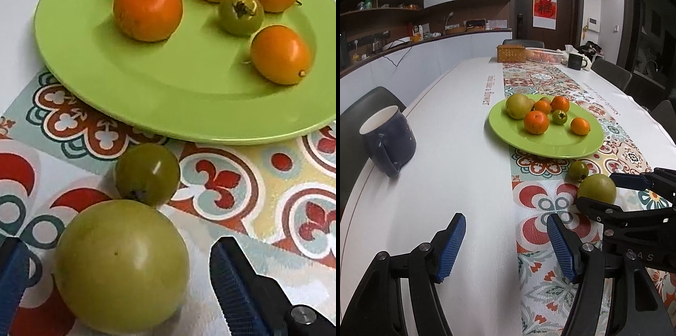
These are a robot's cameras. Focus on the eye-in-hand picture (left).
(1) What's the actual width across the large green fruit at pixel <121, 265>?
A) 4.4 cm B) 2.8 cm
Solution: A
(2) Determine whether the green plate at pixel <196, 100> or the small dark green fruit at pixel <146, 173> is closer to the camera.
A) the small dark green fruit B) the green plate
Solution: A
